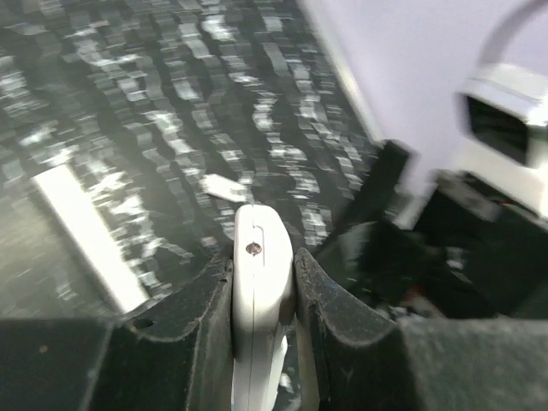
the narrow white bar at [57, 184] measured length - 15.1 cm.
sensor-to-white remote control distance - 10.9 cm.
